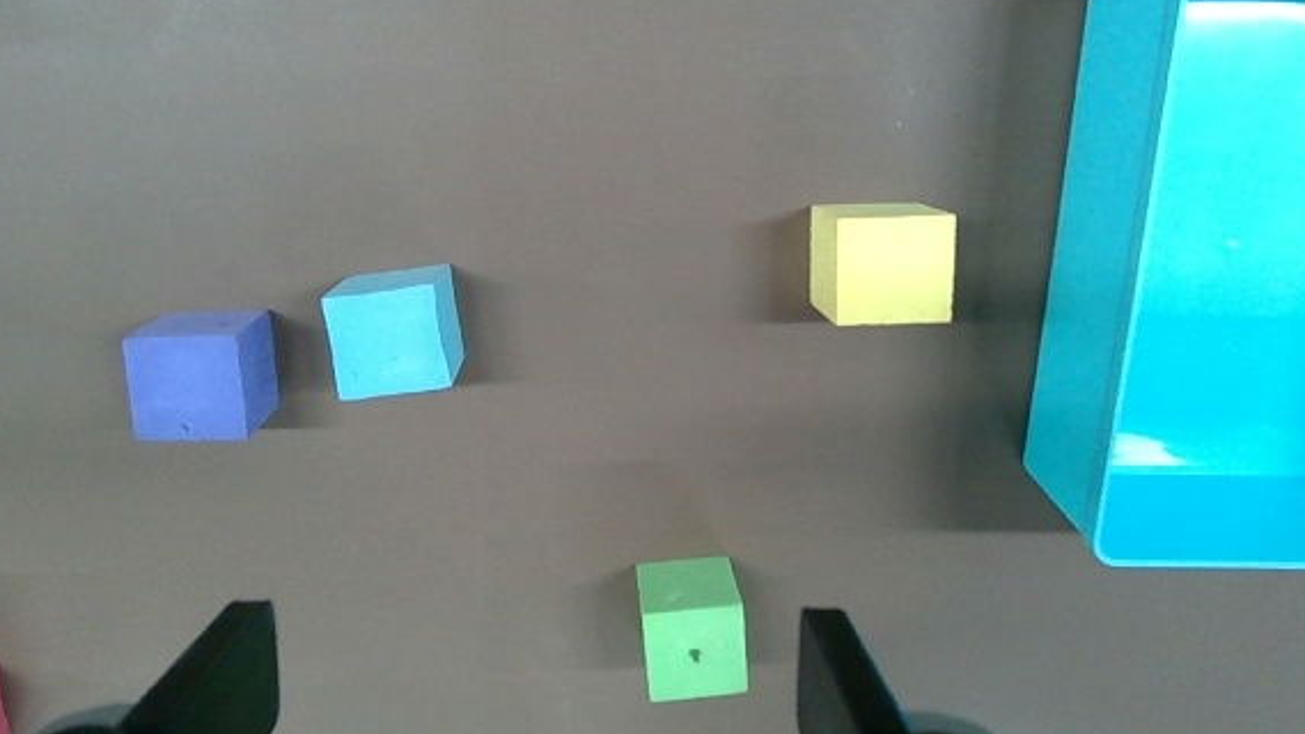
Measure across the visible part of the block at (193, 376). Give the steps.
Physical size ≈ 8.0 cm
Edges: (127, 379), (276, 373)
Size in pixels = √((276 − 127)² + (379 − 373)²) = 149 px
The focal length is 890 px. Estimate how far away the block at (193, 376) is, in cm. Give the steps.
Distance = focal length × physical size ÷ size in pixels = 890 × 8.0 ÷ 149 = 47.8 cm
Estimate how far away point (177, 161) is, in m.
0.515
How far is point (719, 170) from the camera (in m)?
0.524
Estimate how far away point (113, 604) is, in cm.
57.5
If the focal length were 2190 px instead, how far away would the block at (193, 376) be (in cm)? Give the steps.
Distance = focal length × physical size ÷ size in pixels = 2190 × 8.0 ÷ 149 = 117.6 cm
